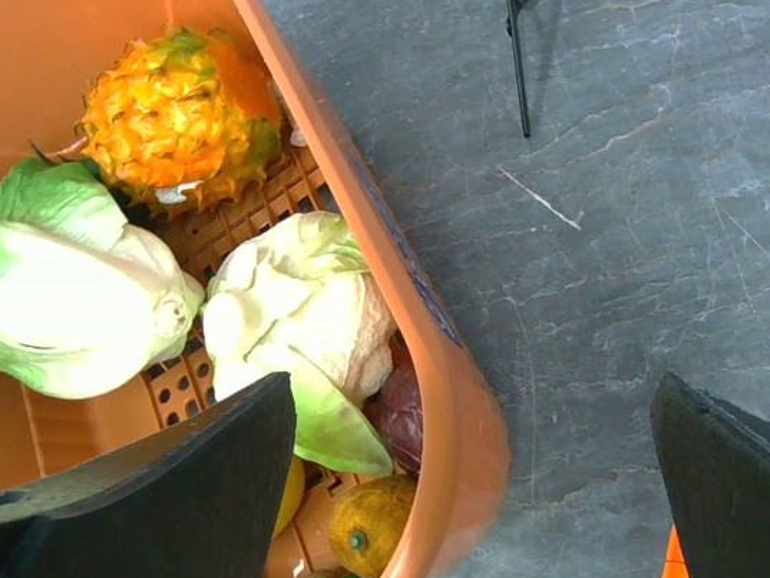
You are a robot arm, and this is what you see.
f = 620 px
the orange pineapple at pixel (x=184, y=118) width across (inches):
3.9
closer one (the cabbage at pixel (x=53, y=299), the basket at pixel (x=19, y=29)):
cabbage
